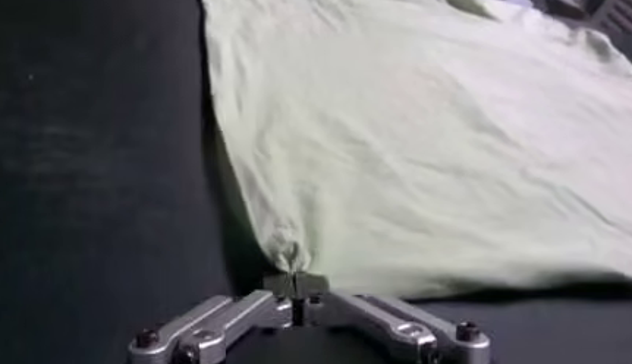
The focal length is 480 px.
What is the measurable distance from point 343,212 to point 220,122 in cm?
9.3

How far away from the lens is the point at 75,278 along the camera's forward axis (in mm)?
196

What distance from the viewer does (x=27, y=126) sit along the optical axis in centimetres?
24.8

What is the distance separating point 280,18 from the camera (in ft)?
1.451

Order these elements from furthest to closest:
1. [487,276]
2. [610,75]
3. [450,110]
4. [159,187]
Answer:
1. [610,75]
2. [450,110]
3. [487,276]
4. [159,187]

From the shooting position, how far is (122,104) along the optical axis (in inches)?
11.31

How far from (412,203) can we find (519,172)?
110 mm

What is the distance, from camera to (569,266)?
0.973 feet

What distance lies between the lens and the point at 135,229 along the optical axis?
0.224m

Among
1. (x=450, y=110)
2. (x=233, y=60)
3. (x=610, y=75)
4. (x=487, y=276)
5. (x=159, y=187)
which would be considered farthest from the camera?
(x=610, y=75)

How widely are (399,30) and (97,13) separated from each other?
0.973 ft

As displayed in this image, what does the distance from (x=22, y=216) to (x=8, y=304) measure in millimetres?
45

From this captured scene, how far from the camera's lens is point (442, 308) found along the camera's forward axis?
0.889ft

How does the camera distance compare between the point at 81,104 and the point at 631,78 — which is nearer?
the point at 81,104

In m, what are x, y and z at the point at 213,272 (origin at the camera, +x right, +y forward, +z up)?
(-0.048, 0.222, -0.042)

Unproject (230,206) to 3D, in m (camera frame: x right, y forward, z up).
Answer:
(-0.046, 0.258, -0.013)

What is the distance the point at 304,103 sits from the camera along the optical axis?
13.76 inches

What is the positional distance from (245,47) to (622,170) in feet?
1.086

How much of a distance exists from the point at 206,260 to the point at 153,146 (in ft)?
0.276

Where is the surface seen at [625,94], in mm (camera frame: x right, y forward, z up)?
(340, 557, 97)

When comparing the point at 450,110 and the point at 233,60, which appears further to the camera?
the point at 450,110

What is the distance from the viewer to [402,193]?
30.4 cm
